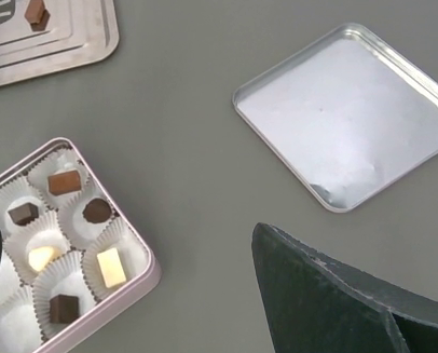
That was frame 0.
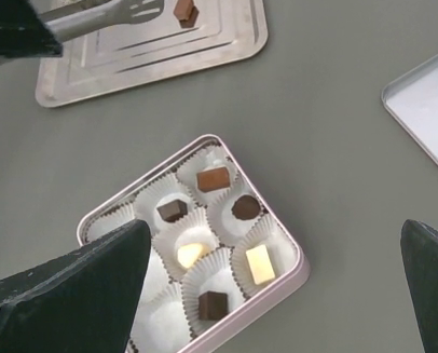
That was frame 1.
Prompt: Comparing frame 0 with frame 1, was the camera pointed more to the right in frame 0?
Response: Yes.

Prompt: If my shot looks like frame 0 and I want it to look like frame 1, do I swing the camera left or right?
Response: Left.

